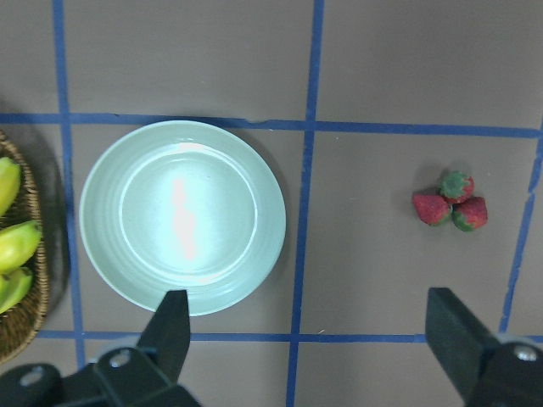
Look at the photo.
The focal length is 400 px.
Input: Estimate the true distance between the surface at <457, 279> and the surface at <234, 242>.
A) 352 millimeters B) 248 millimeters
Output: B)
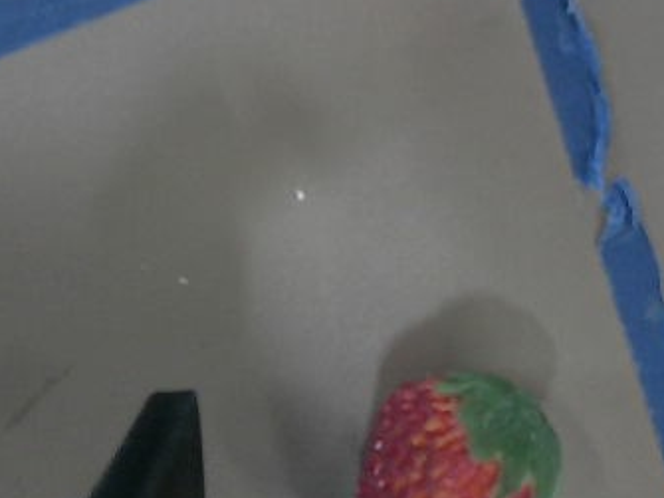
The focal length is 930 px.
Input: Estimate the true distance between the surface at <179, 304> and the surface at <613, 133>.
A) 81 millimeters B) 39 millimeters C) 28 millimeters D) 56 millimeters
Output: A)
